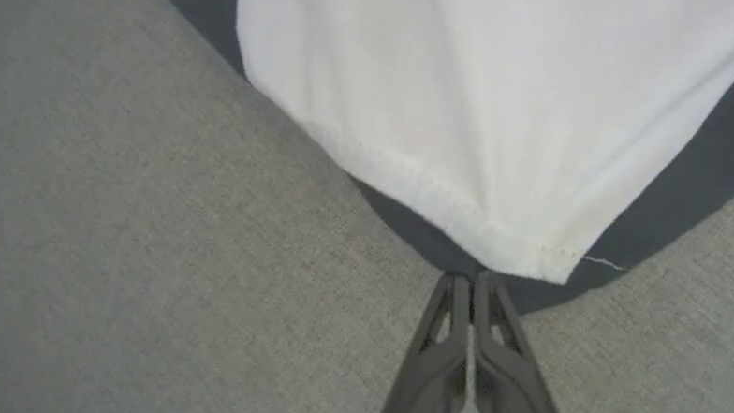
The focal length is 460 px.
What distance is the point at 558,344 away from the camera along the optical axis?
127 mm

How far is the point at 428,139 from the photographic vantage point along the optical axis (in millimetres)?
137

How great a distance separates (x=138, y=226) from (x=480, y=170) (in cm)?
12.7

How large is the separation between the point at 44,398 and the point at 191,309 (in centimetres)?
7.4

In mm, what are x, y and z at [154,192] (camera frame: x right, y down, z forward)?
(-75, -4, 181)

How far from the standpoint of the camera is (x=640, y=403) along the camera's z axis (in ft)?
0.39

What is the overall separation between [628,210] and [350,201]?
3.42 inches

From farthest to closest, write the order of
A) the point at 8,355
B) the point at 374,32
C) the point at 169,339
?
the point at 8,355
the point at 169,339
the point at 374,32

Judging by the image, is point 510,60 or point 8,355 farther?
point 8,355

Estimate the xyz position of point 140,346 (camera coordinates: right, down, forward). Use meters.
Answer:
(-0.079, 0.050, 0.175)

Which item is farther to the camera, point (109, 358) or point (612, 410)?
point (109, 358)

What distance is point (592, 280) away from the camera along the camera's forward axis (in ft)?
0.41

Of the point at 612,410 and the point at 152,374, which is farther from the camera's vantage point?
the point at 152,374

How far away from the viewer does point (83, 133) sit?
0.644 feet

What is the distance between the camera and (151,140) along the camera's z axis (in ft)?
0.61

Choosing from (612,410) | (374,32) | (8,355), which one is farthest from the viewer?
(8,355)

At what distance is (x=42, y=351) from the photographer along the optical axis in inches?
7.51

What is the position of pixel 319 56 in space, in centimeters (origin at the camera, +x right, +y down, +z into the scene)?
(-1.4, -4.7, 15.4)

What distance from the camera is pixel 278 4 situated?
6.50 inches

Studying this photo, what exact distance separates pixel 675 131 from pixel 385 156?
0.279ft

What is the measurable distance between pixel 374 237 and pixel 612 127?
0.260ft

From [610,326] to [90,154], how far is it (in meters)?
0.20

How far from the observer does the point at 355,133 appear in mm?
147
